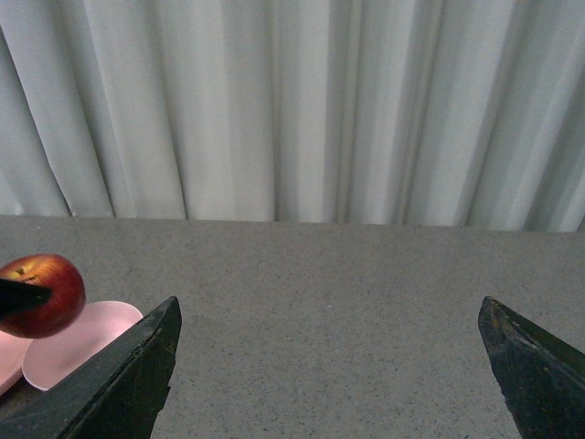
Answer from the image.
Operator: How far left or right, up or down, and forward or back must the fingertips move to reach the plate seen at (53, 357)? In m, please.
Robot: The move is 0.281 m to the left, 0.267 m down and 0.202 m forward.
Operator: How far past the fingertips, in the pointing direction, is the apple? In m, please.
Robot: Roughly 0.171 m.
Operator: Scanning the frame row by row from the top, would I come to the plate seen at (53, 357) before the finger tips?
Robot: No.
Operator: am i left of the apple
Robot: No.
